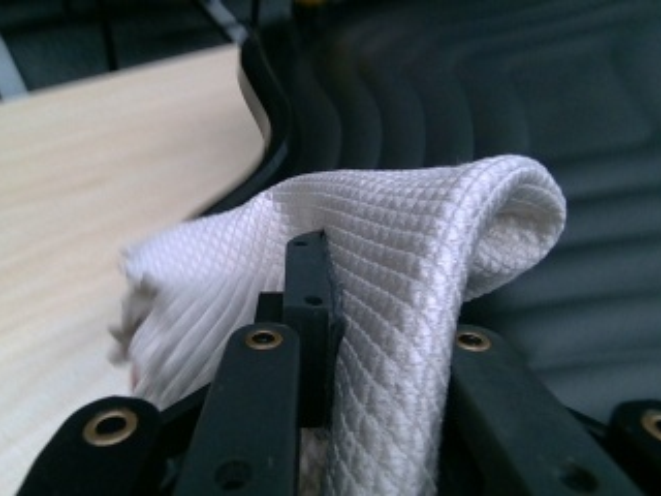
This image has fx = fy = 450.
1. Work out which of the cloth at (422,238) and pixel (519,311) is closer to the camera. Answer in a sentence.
The nearer to the camera, of the cloth at (422,238) and pixel (519,311), is the cloth at (422,238).
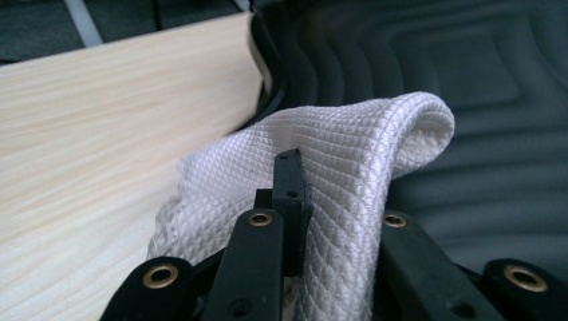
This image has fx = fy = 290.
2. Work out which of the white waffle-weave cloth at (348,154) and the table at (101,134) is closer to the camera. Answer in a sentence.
The nearer to the camera, of the white waffle-weave cloth at (348,154) and the table at (101,134), is the white waffle-weave cloth.
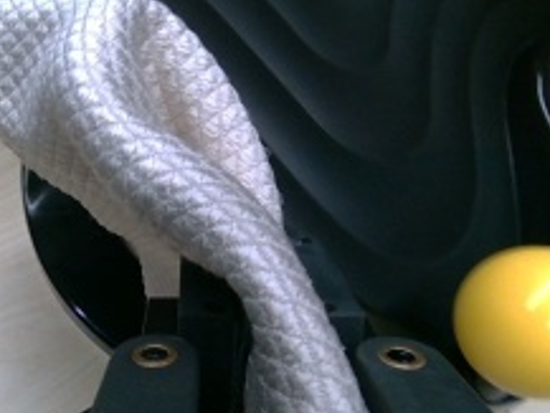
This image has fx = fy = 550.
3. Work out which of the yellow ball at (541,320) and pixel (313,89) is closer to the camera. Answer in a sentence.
The nearer to the camera, of the yellow ball at (541,320) and pixel (313,89), is the yellow ball at (541,320).
